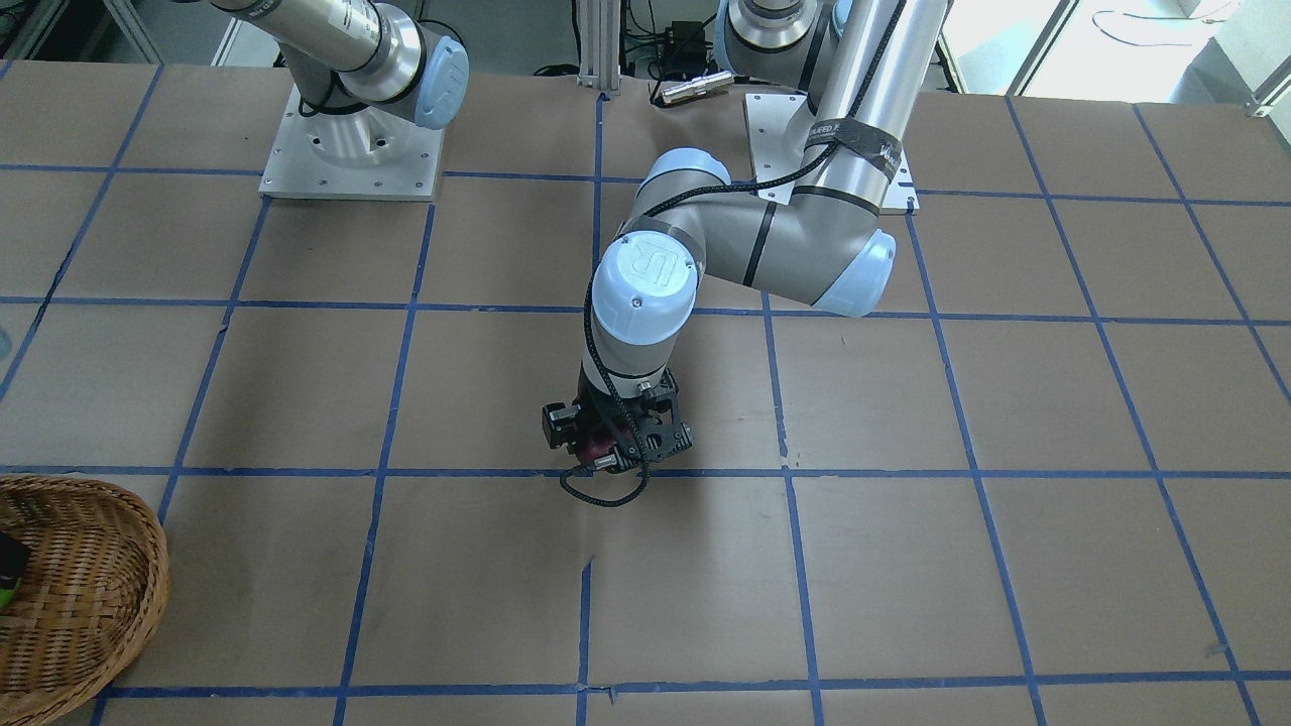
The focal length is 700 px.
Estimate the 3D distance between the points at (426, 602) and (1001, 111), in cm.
119.3
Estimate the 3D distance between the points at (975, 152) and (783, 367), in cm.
55.0
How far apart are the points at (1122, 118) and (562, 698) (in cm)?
129.2
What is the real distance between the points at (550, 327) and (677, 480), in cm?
27.3
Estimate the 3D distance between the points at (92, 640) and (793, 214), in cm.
81.2
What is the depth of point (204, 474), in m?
0.831
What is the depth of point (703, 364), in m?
0.938
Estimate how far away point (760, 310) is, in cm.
98.5
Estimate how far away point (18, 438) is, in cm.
83.8
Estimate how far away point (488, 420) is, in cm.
88.2
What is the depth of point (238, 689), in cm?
71.7
